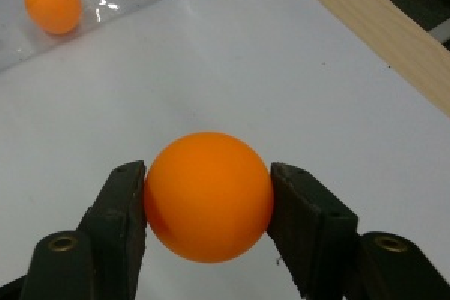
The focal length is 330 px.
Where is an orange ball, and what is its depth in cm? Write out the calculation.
Position in the image: (54, 5)
Edges: (27, 12), (81, 12)
Apparent span = 81 − 27 = 54 px
True span ≈ 3.7 cm
Depth = focal length × true span ÷ apparent span = 330 × 3.7 ÷ 54 = 22.6 cm
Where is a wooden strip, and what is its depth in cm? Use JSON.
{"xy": [425, 63], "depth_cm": 31.6}
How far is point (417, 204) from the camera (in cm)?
23.3
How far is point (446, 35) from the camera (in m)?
1.175
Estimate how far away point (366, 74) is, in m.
0.274
